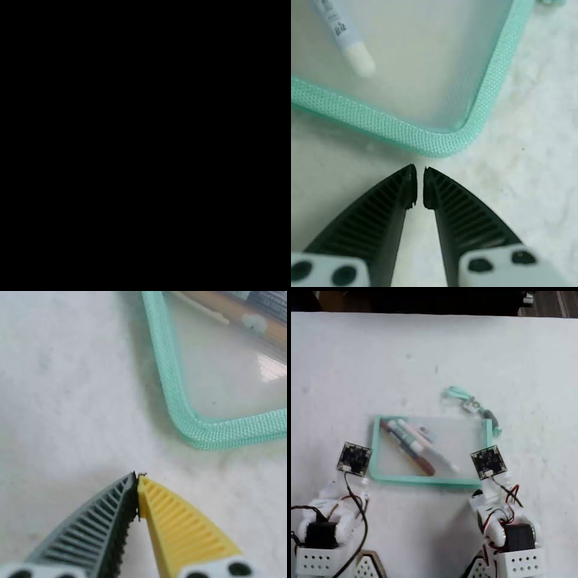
Is it more than 30 centimetres from the camera to the point at (255, 366)? Answer yes or no.
=> no
Is it more than 20 centimetres from the camera to the pouch at pixel (169, 380)? Answer yes or no.
=> no
Is it more than 9 centimetres from the camera to the point at (139, 385)? Answer yes or no.
=> yes
Is it more than 30 centimetres from the camera to the point at (63, 346)? Answer yes or no.
=> no
Is it more than 20 centimetres from the camera to the point at (149, 377)? Answer yes or no.
=> no
Is it more than 6 centimetres from the camera to the point at (229, 468)? Answer yes or no.
=> yes
